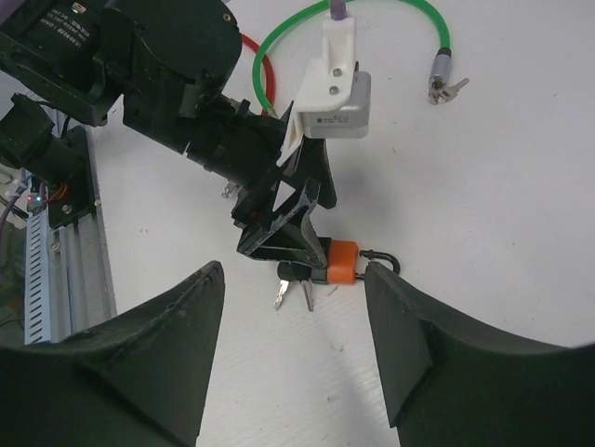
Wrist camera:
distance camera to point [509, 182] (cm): 36.4
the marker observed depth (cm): no marker in this image
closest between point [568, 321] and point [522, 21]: point [568, 321]
